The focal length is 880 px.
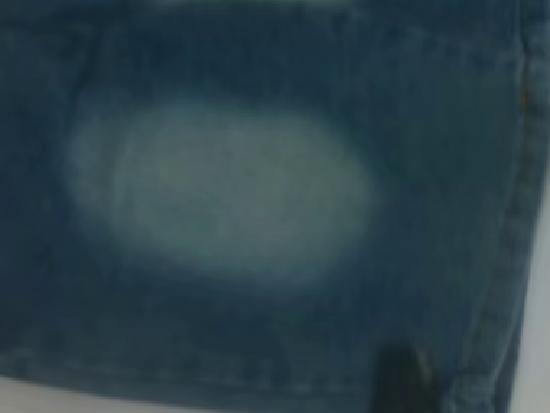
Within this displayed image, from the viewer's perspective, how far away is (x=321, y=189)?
1.436 feet

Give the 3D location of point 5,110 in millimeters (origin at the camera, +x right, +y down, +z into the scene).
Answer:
(-153, -55, 503)

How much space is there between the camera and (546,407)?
39.8 centimetres

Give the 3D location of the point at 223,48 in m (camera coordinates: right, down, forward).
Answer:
(-0.028, -0.085, 0.471)

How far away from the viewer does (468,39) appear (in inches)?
17.72

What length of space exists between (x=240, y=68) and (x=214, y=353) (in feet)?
0.491

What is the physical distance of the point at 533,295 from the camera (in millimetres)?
418

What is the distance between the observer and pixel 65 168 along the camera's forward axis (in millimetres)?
481

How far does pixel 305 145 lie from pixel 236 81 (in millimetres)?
53

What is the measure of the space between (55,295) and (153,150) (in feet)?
0.293

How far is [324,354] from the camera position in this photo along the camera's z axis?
1.342ft

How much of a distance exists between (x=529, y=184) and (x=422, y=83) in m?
0.074

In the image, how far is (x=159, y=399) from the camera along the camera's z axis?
42.4 cm

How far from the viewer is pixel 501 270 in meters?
0.408

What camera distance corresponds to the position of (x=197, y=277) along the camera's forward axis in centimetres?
43.8

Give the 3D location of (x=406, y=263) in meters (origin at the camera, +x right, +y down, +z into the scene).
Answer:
(0.062, 0.027, 0.415)

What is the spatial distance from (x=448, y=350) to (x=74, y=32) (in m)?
0.280

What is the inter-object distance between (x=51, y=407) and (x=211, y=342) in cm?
9.0
